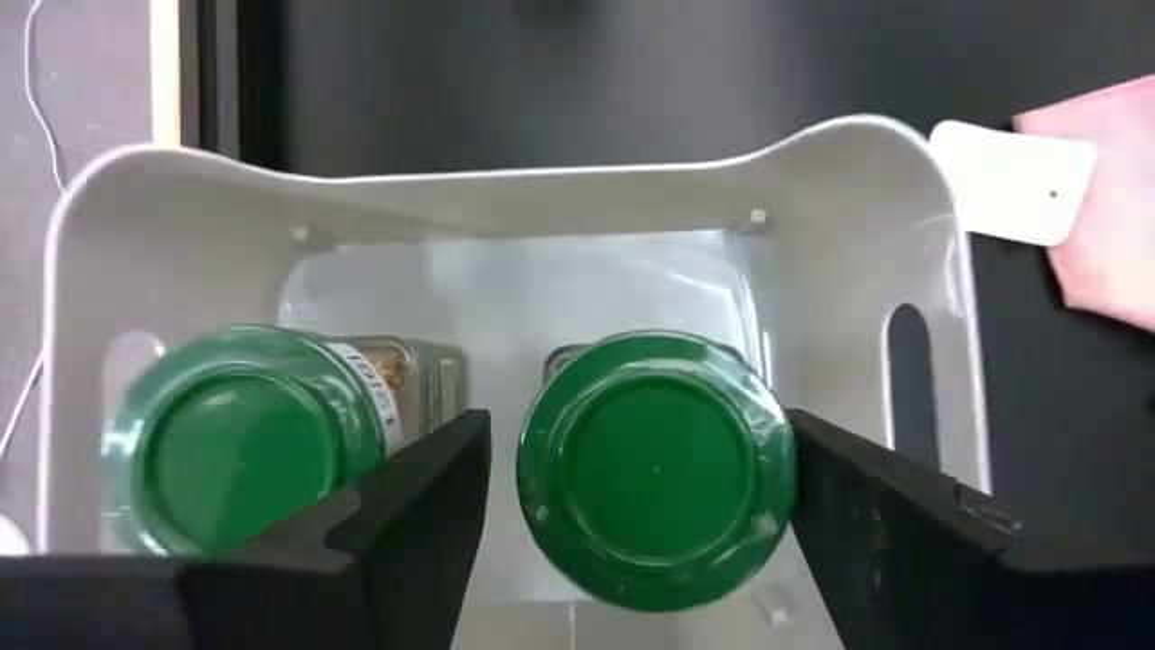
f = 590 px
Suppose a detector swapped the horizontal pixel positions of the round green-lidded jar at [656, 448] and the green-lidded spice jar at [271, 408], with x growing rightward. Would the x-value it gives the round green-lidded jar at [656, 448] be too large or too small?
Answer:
Too small.
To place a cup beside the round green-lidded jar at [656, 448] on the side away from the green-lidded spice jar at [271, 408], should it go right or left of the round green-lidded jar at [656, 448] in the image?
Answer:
Right.
